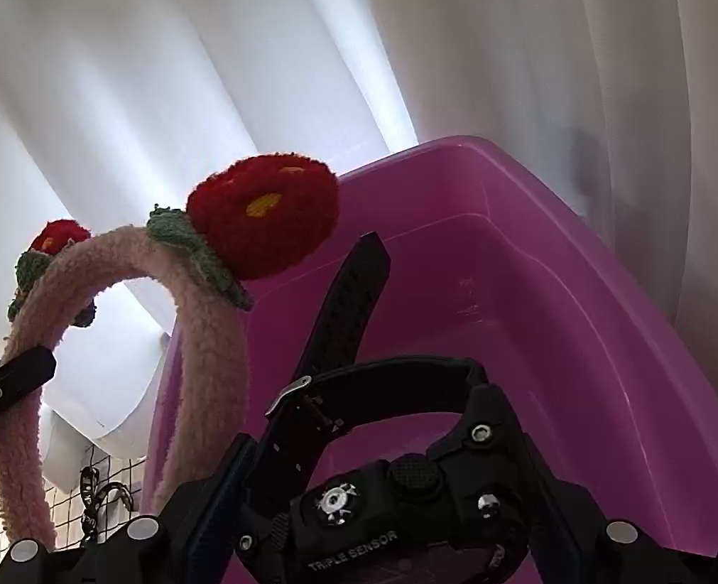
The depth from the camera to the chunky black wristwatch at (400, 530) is 2.5 inches.
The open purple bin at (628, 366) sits 6.8 inches from the camera.
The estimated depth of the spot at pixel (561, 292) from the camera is 9.5 inches.
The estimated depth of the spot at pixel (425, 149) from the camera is 13.0 inches.
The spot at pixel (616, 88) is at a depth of 7.2 inches.
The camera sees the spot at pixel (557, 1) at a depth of 9.5 inches.
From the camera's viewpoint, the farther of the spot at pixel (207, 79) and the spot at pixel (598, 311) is the spot at pixel (207, 79).
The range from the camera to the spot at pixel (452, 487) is 2.7 inches.
